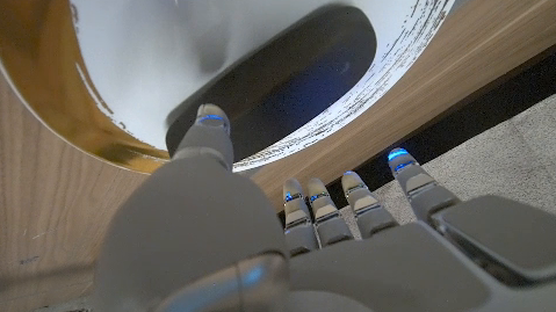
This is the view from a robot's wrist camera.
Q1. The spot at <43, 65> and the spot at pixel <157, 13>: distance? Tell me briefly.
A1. Looks like 0.057 m.

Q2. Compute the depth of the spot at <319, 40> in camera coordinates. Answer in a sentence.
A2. It's about 0.157 m away.

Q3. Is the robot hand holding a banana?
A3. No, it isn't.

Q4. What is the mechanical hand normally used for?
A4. Grasping and handling objects.

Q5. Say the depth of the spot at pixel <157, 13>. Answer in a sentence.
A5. It's about 0.128 m away.

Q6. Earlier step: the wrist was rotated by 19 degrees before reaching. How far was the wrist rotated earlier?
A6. 19 degrees.

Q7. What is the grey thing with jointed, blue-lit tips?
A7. It is a robot hand with several fingers.

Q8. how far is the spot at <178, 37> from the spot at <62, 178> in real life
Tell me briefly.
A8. Roughly 0.167 m in a straight line.

